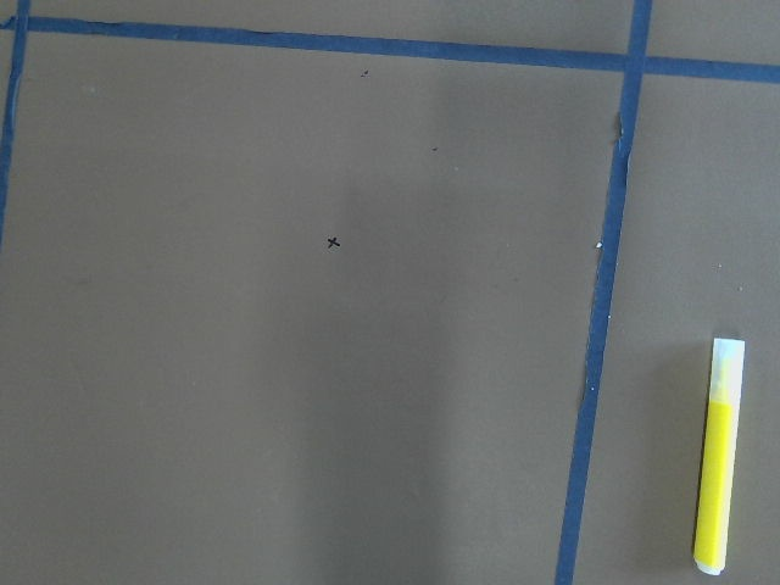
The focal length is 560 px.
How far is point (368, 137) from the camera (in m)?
0.35
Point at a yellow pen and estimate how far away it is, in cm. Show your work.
Pixel: (726, 350)
Edges: (704, 455), (734, 458)
Size in the image = sqrt((734 - 704)^2 + (458 - 455)^2) = 30 px
Actual size ≈ 1.7 cm
Depth = focal length * actual size / size in the image = 560 * 1.7 / 30 = 31.7 cm
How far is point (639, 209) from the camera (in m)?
0.33
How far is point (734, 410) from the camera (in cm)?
32.3
